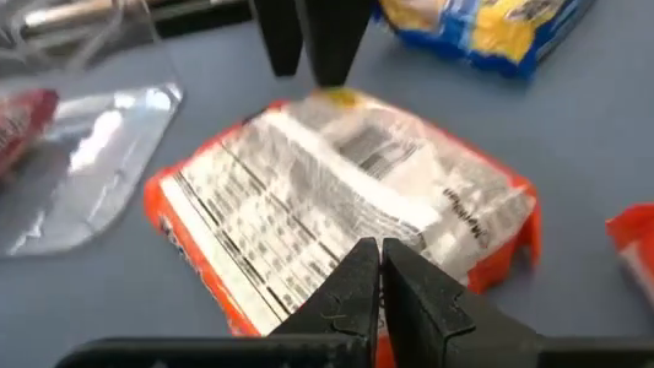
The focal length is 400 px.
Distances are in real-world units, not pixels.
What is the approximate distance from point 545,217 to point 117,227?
198 millimetres

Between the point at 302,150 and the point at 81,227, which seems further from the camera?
the point at 81,227

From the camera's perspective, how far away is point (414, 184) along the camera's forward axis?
0.131 m

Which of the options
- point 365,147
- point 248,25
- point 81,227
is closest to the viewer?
point 365,147

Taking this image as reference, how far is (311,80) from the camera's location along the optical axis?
0.832 feet

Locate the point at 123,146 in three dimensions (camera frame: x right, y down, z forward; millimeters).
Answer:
(-127, -23, 253)

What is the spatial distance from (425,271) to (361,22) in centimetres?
9.9

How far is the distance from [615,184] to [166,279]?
7.42 inches

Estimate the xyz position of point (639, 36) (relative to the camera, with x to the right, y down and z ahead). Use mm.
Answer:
(168, -80, 205)

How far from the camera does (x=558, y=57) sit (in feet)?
0.689

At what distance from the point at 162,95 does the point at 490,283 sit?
24.9 centimetres

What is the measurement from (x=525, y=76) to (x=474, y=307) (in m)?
0.174

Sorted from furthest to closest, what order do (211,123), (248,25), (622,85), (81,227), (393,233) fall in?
(248,25)
(211,123)
(81,227)
(622,85)
(393,233)

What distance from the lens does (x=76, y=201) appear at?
0.225m

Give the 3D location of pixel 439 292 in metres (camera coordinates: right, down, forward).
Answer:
(0.021, 0.020, 0.072)

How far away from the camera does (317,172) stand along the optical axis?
14.8cm

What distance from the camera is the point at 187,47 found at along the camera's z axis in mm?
334

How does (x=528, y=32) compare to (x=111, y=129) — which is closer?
(x=528, y=32)

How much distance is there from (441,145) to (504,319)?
8.8 centimetres

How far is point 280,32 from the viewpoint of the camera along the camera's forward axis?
0.205m

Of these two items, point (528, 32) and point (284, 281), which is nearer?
point (284, 281)

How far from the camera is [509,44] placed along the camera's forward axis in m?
0.195

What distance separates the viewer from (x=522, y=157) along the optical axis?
6.73 inches
